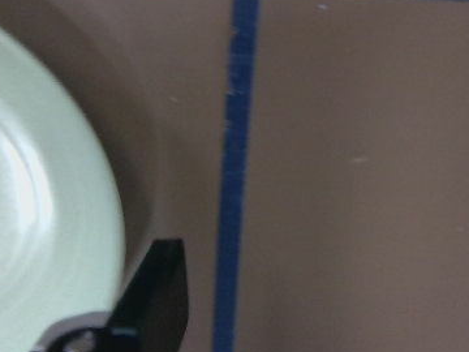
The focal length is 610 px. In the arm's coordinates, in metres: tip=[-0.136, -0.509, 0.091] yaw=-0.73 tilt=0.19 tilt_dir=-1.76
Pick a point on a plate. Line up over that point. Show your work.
Plate: at (9, 232)
Where the gripper would land: (334, 124)
Offset right in the image: about -0.128 m
Offset up in the image: about -0.034 m
Image right, in the arm's axes = (cos(yaw), sin(yaw)) = (cos(-0.73), sin(-0.73)) = (0.745, -0.667)
Image up, in the arm's axes = (-sin(yaw), cos(yaw)) = (0.667, 0.745)
Move = offset right * image right + offset up * image up = -0.128 * (0.745, -0.667) + (-0.034) * (0.667, 0.745) = (-0.118, 0.060) m
Target = tip + move = (-0.136, -0.509) + (-0.118, 0.060) = (-0.254, -0.449) m
Distance to move = sqrt((-0.118)^2 + 0.060^2) = 0.132 m
Lined up before the move (within 0.02 m)? 0.132 >= 0.02, so no
